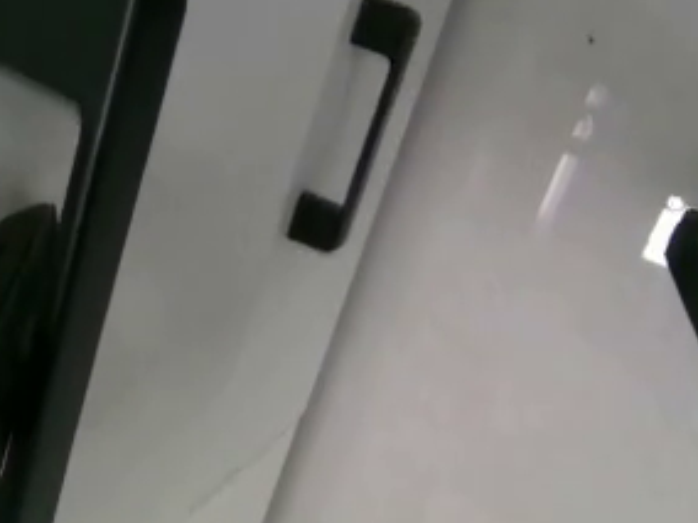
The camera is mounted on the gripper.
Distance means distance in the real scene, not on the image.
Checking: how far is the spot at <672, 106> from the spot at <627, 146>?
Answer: ~1.2 in
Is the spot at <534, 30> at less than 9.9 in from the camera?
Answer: no
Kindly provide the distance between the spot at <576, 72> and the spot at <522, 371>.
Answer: ~7.4 in
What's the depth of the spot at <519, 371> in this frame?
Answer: ~20.6 in
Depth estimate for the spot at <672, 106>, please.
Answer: ~18.6 in
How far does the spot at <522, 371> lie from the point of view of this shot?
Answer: ~20.5 in
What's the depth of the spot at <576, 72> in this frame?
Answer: ~19.3 in
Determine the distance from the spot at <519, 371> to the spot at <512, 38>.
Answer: ~8.3 in
